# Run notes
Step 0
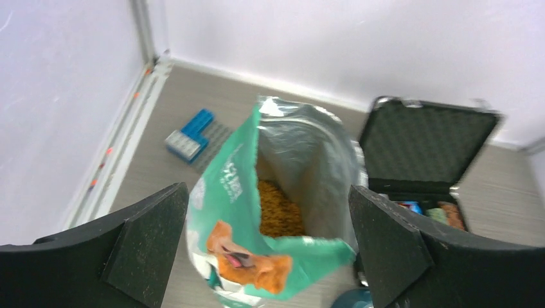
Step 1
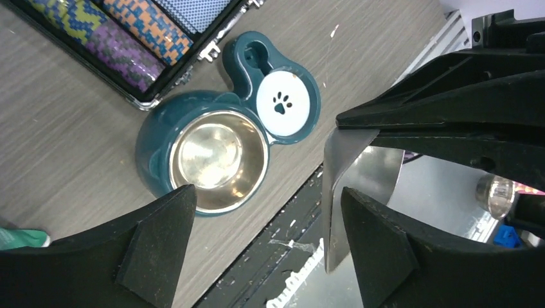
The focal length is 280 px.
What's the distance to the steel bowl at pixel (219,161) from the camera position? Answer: 0.349m
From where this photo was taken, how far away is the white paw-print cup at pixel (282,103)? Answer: 0.402m
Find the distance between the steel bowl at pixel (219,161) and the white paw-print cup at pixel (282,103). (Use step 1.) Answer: 0.127m
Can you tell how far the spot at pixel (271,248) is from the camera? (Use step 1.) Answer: 0.437m
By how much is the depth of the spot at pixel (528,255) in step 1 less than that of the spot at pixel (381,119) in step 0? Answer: 0.513m
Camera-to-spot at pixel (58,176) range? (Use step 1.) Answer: 0.297m
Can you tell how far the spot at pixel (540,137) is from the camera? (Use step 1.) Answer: 0.112m
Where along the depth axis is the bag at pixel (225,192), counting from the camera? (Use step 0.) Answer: 0.282m
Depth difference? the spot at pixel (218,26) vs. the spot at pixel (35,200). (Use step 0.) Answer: 0.210m
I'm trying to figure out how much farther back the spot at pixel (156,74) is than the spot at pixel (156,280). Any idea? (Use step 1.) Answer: 0.195m
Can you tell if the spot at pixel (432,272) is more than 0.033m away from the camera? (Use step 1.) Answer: yes
